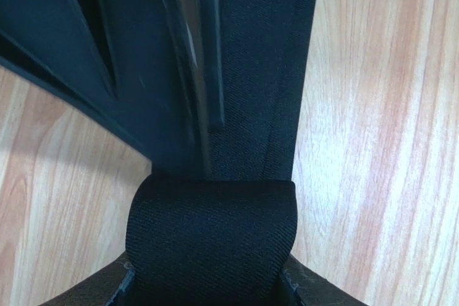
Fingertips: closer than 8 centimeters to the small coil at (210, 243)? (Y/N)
Y
